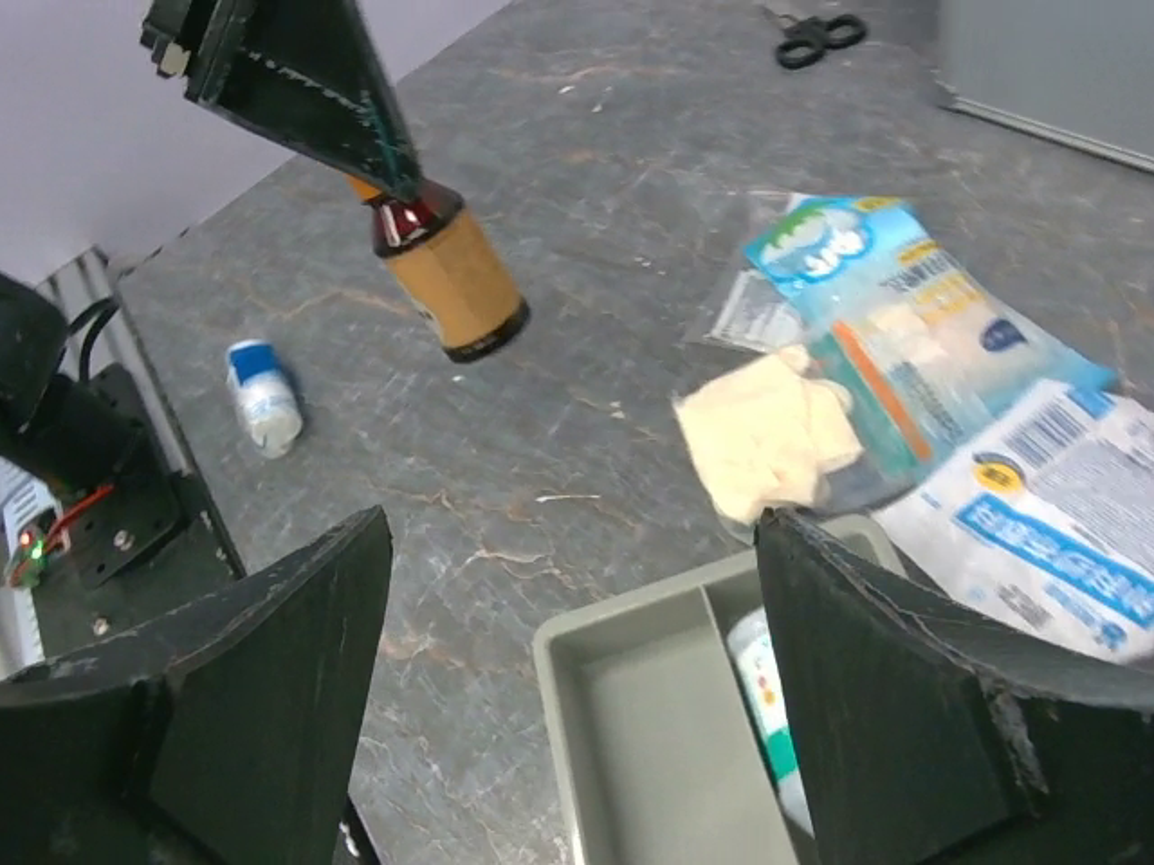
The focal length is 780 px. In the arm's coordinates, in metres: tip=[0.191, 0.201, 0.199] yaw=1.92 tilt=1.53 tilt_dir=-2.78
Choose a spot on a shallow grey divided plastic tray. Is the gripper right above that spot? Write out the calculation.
Shallow grey divided plastic tray: at (666, 792)
Spot straight below the gripper: (733, 764)
Gap right in the image: about -0.027 m
Gap up in the image: about -0.008 m
Image right, in the arm's axes = (cos(yaw), sin(yaw)) = (cos(1.92), sin(1.92)) = (-0.342, 0.940)
Image up, in the arm's axes = (-sin(yaw), cos(yaw)) = (-0.940, -0.342)
Move = gap right * image right + gap up * image up = -0.027 * (-0.342, 0.940) + (-0.008) * (-0.940, -0.342) = (0.017, -0.023) m
Target = tip + move = (0.191, 0.201) + (0.017, -0.023) = (0.208, 0.178) m
Length of the move = sqrt(0.017^2 + (-0.023)^2) = 0.029 m
Lined up (within 0.02 m)? 0.029 >= 0.02, so no
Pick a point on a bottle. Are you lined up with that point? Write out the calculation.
Bottle: at (433, 247)
Spot straight below the gripper: (733, 764)
Gap right in the image: about -0.082 m
Gap up in the image: about 0.179 m
Image right, in the arm's axes = (cos(yaw), sin(yaw)) = (cos(1.92), sin(1.92)) = (-0.342, 0.940)
Image up, in the arm's axes = (-sin(yaw), cos(yaw)) = (-0.940, -0.342)
Move = gap right * image right + gap up * image up = -0.082 * (-0.342, 0.940) + 0.179 * (-0.940, -0.342) = (-0.140, -0.138) m
Target = tip + move = (0.191, 0.201) + (-0.140, -0.138) = (0.051, 0.063) m
Length of the move = sqrt((-0.140)^2 + (-0.138)^2) = 0.197 m
Lined up (within 0.02 m)? 0.197 >= 0.02, so no
